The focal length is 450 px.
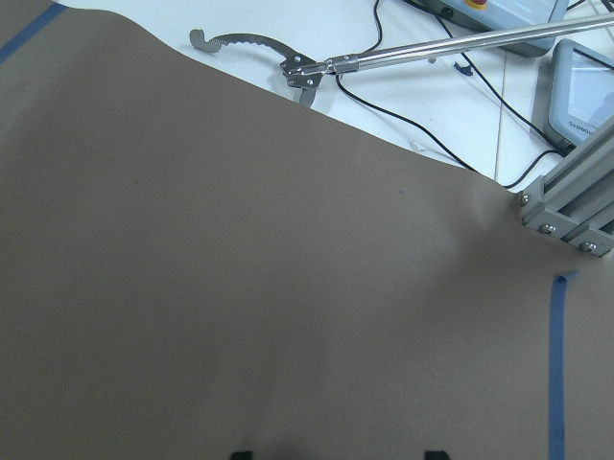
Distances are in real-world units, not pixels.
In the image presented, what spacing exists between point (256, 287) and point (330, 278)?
4.5 cm

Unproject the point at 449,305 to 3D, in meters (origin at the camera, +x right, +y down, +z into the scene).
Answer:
(0.088, 0.045, 0.277)

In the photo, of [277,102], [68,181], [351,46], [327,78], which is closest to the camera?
[68,181]

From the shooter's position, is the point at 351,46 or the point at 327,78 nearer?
the point at 327,78

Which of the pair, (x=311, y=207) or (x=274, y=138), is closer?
(x=311, y=207)

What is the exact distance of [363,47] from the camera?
561mm

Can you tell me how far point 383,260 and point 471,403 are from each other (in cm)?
9.5

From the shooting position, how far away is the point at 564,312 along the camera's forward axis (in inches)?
11.64

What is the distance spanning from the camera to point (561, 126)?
534 millimetres

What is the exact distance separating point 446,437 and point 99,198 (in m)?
0.232

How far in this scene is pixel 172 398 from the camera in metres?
0.213

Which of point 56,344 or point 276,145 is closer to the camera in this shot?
point 56,344

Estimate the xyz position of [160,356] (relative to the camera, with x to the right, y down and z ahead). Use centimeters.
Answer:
(-7.3, 6.2, 22.1)

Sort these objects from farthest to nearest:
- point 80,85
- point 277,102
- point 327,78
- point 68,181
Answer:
point 327,78
point 277,102
point 80,85
point 68,181

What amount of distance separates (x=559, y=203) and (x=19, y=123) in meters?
0.347

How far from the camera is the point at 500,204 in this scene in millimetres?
330

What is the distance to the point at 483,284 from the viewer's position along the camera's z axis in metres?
0.292

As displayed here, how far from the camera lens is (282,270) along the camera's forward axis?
26.2 cm

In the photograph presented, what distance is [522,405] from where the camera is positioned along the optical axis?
0.837 feet

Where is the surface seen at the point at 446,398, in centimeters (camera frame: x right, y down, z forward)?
(7.7, 9.2, 24.6)

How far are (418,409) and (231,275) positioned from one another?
0.125 m

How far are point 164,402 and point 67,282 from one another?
0.080m

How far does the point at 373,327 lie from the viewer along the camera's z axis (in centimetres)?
25.7
